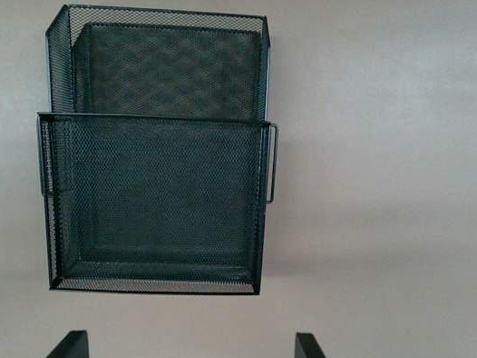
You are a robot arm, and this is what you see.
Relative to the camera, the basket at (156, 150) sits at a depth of 51.8 centimetres.
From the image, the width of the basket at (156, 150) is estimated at 26.0 centimetres.
